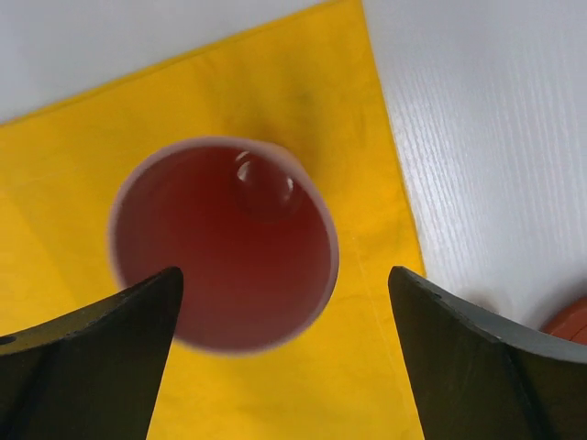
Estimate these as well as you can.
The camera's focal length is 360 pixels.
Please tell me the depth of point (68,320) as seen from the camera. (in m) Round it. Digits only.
0.09
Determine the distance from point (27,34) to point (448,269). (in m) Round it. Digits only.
0.33
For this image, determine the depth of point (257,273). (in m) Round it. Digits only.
0.20
